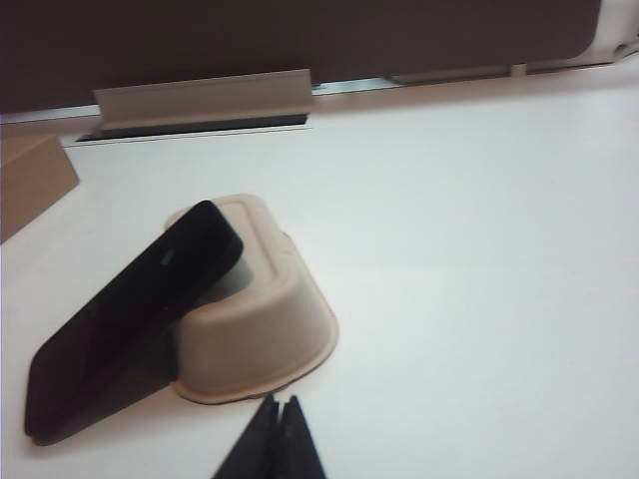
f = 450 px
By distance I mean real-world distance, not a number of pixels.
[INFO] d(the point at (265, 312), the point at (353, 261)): 12.2 cm
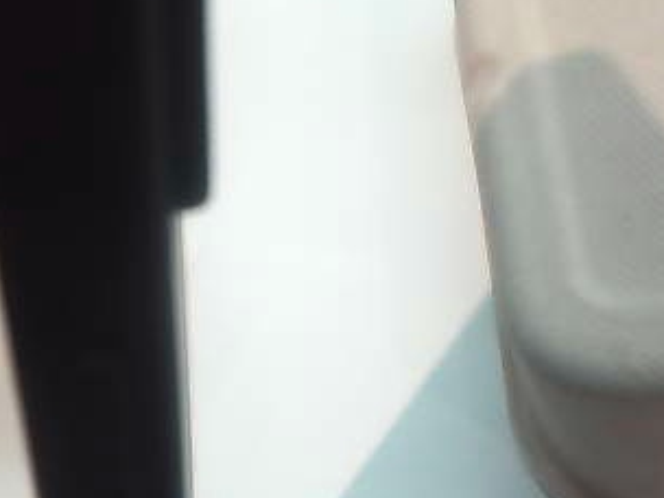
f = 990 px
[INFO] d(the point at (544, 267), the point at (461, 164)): 8.8 cm
